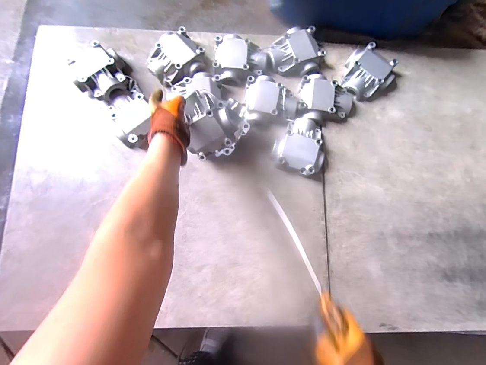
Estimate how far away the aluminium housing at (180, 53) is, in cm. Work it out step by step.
Opposite edges: (150, 72), (202, 47)
Actual span ≈ 16.1 cm
Span in the image = √((202 − 150)² + (72 − 47)²) = 58 px
Focal length ≈ 240 px
Depth = focal length × actual span / span in the image = 240 × 16.1 / 58 = 66.6 cm
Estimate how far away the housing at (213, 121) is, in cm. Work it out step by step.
Opposite edges: (203, 90), (203, 160)
Actual span ≈ 17.3 cm
Span in the image = 160 − 90 = 70 px
Depth = focal length × actual span / span in the image = 240 × 17.3 / 70 = 59.3 cm
